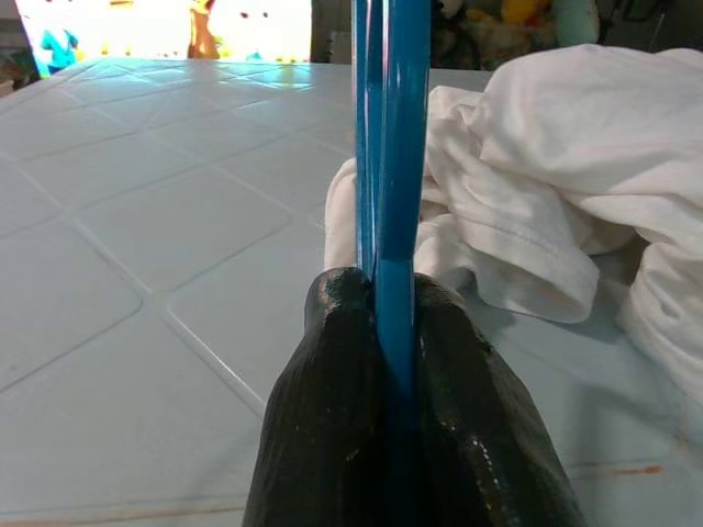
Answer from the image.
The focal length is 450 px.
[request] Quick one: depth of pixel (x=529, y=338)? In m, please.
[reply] Pixel (x=529, y=338) sits about 0.196 metres away.
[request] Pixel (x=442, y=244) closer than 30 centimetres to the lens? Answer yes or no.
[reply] Yes
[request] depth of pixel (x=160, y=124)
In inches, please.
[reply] That's 16.9 inches.
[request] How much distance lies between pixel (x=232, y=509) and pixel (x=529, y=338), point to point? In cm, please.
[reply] Somewhere around 13.6 centimetres.
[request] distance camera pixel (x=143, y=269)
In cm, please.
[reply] 22.6 centimetres or so.
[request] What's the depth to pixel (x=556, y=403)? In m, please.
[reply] Close to 0.169 metres.
